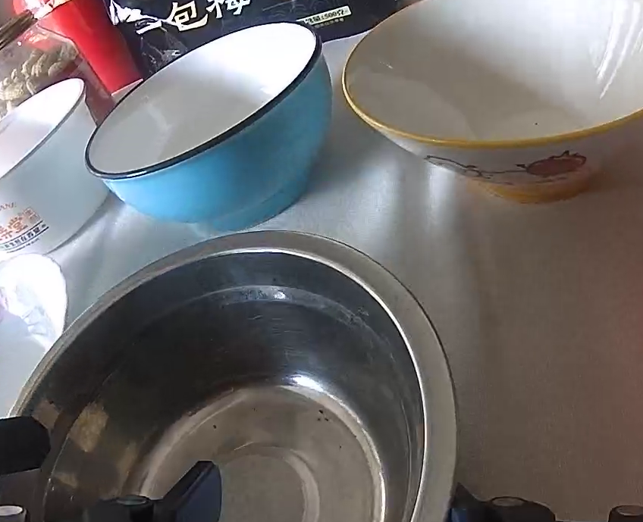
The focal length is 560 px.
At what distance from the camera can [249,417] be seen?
188mm

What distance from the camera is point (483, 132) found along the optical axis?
282mm

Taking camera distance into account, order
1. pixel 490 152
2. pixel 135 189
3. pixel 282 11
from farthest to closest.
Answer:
1. pixel 282 11
2. pixel 135 189
3. pixel 490 152

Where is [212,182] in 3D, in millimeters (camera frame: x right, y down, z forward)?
(-49, -36, 252)

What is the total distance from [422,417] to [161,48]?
44.7 cm

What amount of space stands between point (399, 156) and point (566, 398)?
166mm

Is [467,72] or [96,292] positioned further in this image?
[96,292]

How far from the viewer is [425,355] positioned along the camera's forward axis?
0.13m

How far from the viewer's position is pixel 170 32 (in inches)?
17.94

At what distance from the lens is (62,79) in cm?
45.3

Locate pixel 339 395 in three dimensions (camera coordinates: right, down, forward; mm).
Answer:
(6, 42, 176)

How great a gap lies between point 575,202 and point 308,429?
0.504ft

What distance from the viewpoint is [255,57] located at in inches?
12.92

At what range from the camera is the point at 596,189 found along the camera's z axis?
0.23 m

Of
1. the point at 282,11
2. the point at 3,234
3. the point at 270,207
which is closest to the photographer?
the point at 270,207

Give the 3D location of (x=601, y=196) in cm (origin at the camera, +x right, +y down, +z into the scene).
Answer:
(12.4, -3.2, 23.1)

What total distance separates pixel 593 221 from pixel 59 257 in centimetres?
33.7

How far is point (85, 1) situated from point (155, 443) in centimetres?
117.1

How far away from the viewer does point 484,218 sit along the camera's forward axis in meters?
0.25

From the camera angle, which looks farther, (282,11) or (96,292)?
(282,11)

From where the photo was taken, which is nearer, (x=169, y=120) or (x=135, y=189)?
(x=135, y=189)

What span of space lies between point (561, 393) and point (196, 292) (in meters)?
0.13

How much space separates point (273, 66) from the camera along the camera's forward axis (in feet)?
1.05
